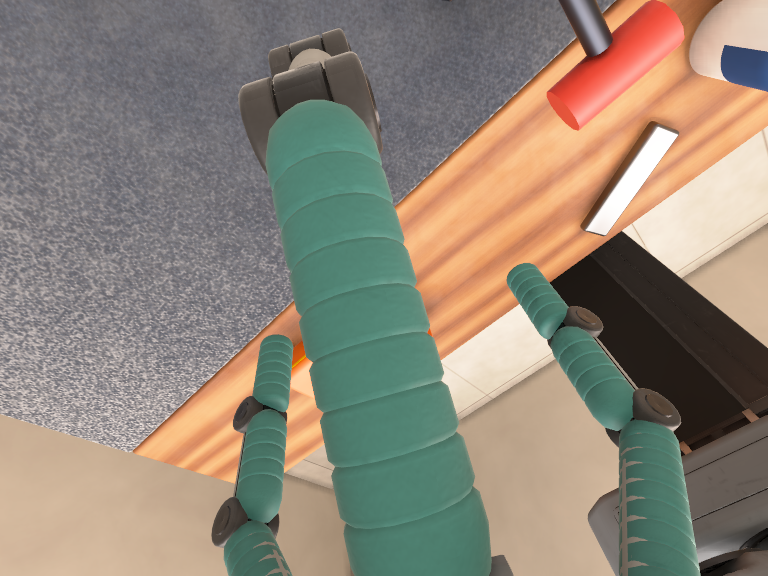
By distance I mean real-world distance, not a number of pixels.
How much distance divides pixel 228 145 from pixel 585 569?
5.515ft

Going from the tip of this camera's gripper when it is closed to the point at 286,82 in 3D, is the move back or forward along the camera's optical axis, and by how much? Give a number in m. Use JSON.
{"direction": "back", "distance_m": 0.120}

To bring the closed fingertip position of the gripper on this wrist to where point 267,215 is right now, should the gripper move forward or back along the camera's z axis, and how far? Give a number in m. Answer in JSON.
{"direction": "forward", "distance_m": 0.247}

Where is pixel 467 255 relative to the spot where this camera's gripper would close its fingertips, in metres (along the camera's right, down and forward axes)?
(0.104, -0.024, 0.316)

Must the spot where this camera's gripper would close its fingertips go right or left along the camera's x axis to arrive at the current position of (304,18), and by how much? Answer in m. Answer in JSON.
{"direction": "left", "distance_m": 0.062}

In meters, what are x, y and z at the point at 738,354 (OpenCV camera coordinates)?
(0.554, 0.104, 0.628)

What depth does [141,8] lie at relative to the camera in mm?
306

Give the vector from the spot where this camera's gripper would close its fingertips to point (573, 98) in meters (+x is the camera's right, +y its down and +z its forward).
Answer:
(0.137, -0.118, 0.110)

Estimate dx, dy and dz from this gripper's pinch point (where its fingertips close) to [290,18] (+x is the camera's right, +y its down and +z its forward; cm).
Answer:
(-7.3, -20.0, 14.8)

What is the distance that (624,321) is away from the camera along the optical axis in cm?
78.0

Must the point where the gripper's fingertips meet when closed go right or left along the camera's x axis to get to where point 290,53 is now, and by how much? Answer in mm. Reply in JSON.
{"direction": "left", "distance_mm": 19}

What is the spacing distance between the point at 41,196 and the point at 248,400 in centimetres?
36.2

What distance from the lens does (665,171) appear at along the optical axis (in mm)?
461

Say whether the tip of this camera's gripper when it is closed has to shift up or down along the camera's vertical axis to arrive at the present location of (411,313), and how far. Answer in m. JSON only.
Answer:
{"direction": "down", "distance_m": 0.019}

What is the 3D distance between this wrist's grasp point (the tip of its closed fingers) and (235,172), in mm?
275

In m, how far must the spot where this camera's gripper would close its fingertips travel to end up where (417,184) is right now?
0.270

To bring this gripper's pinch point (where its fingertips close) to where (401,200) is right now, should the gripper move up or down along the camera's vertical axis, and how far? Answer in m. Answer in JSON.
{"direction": "up", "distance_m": 0.079}

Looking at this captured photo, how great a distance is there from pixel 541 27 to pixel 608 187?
192mm

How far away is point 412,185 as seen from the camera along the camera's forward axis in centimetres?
42.5

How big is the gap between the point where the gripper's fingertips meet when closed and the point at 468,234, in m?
0.318
